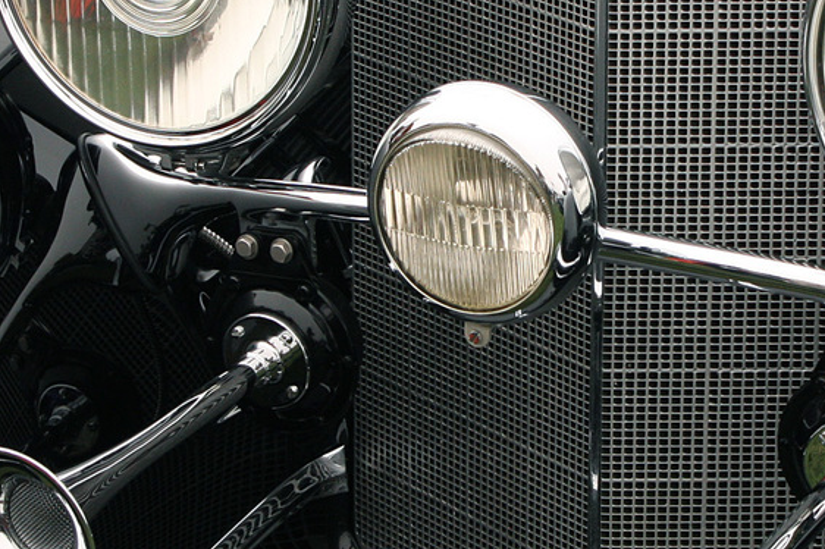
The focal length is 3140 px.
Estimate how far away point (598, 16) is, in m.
1.933
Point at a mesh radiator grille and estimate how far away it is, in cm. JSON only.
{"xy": [670, 173], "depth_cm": 196.2}
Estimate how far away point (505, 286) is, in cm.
187.2
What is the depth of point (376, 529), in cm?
221.5
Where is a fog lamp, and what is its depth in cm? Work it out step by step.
Pixel: (485, 200)
Opposite edges: (419, 100), (552, 298)
Size in the image = √((552 − 419)² + (298 − 100)²) = 239 px
Physical size ≈ 14.0 cm
Distance = focal length × physical size ÷ size in the image = 3140 × 14.0 ÷ 239 = 183.9 cm
